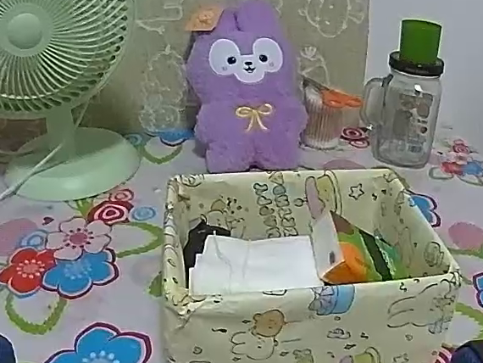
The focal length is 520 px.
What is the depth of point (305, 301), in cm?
30.4
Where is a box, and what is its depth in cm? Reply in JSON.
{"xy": [356, 330], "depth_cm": 32.2}
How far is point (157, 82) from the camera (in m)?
0.720
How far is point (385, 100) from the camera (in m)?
0.638
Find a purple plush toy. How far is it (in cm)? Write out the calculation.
Location: (243, 69)
Edges: (197, 95), (296, 80)
Apparent size = sqrt((296 - 197)**2 + (95 - 80)**2) = 100 px
True size ~ 12.4 cm
Depth = focal length * true size / apparent size = 520 * 12.4 / 100 = 64.5 cm
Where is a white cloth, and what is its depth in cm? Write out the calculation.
Location: (233, 265)
Edges: (193, 265), (315, 265)
Apparent size = 315 - 193 = 122 px
True size ~ 8.1 cm
Depth = focal length * true size / apparent size = 520 * 8.1 / 122 = 34.5 cm
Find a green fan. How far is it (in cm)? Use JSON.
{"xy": [26, 8], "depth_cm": 43.2}
